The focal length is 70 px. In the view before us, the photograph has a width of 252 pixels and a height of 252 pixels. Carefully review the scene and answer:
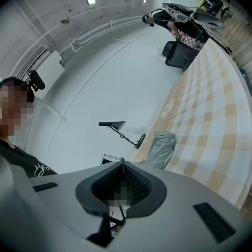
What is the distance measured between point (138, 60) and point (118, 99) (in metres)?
1.075

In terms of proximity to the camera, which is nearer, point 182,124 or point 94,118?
point 182,124

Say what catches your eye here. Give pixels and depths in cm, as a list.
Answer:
- folded pants [161,147]: 21.8 cm

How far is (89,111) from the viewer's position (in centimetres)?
113.8

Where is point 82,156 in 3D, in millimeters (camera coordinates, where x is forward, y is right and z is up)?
(1043, -696, -491)

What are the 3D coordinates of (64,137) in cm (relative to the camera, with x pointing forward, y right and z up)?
(108.0, -109.3, -20.1)

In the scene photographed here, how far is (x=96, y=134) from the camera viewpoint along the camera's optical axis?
3.576 ft

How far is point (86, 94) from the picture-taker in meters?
1.183

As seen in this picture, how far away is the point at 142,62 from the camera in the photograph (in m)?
1.277

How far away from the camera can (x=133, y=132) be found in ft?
3.567

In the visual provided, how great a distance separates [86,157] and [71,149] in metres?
0.318

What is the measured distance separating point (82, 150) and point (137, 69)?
69.54 inches

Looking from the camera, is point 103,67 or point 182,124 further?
point 103,67

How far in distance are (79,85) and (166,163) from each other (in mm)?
1708

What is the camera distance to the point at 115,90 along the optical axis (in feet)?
3.885

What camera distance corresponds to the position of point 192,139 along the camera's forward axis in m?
0.165

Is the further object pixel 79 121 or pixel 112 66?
pixel 112 66

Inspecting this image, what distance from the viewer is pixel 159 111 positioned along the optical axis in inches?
29.65
